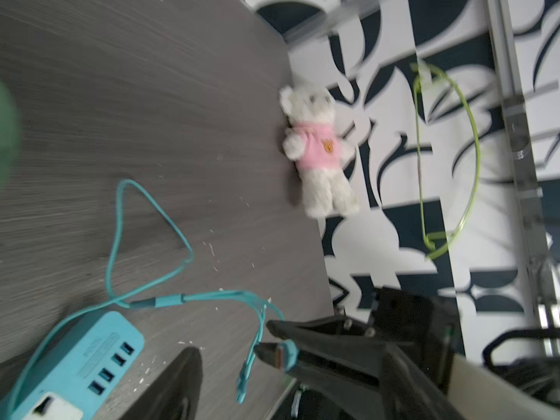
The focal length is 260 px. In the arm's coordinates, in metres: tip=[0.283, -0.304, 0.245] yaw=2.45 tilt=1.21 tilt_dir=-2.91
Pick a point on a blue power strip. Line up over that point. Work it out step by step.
Blue power strip: pixel (76, 376)
Where the gripper would land: (49, 342)
Offset right in the image ≈ 0.014 m
Offset up in the image ≈ -0.022 m
Image right, in the arm's axes = (cos(yaw), sin(yaw)) = (cos(2.45), sin(2.45)) = (-0.770, 0.638)
Image up, in the arm's axes = (-sin(yaw), cos(yaw)) = (-0.638, -0.770)
Move = offset right * image right + offset up * image up = 0.014 * (-0.770, 0.638) + (-0.022) * (-0.638, -0.770) = (0.003, 0.026) m
New position = tip + move = (0.283, -0.304) + (0.003, 0.026) = (0.286, -0.278) m
Distance to move = sqrt(0.003^2 + 0.026^2) = 0.026 m
Already lined up (within 0.02 m)? 0.026 >= 0.02, so no
